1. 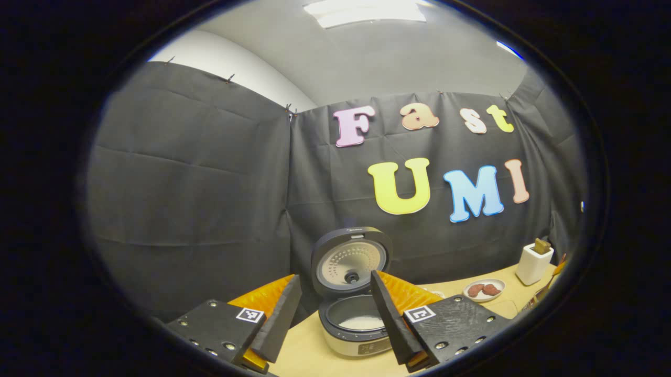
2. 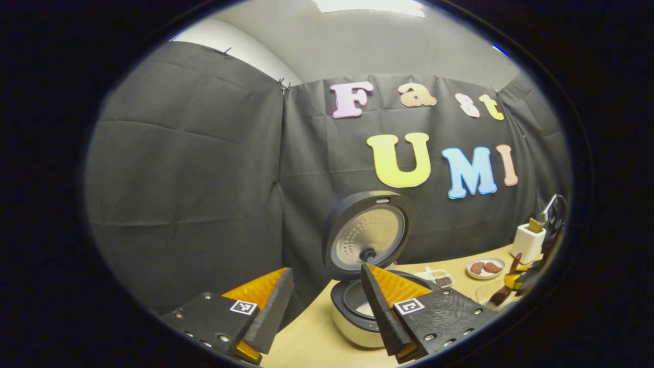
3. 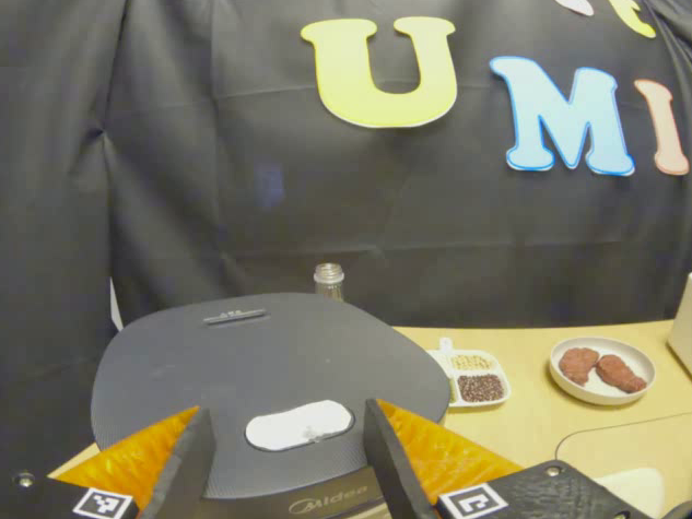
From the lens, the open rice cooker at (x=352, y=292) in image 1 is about 406 millimetres away.
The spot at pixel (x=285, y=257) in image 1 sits 964 millimetres from the camera.
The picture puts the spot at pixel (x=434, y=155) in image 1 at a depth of 855 millimetres.
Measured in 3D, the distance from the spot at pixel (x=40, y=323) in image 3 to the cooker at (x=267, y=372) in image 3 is 747 millimetres.
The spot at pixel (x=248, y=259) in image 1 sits 738 millimetres from the camera.
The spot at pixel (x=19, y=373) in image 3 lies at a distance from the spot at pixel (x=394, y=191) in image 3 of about 968 millimetres.
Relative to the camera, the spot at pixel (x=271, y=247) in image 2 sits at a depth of 844 millimetres.
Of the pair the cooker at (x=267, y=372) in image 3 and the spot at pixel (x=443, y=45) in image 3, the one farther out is the spot at pixel (x=443, y=45) in image 3.
